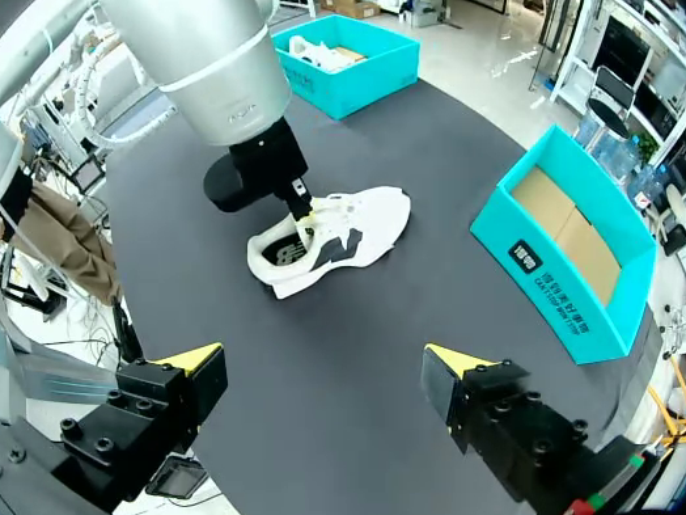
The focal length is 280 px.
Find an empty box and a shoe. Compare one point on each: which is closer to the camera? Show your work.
Empty box: at (560, 270), depth ≈ 29.8 cm
Shoe: at (344, 232), depth ≈ 41.9 cm
Depths: 29.8 < 41.9
Closer to the camera: empty box
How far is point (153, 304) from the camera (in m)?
0.489
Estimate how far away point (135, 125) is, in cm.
94.4
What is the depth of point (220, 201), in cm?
27.4
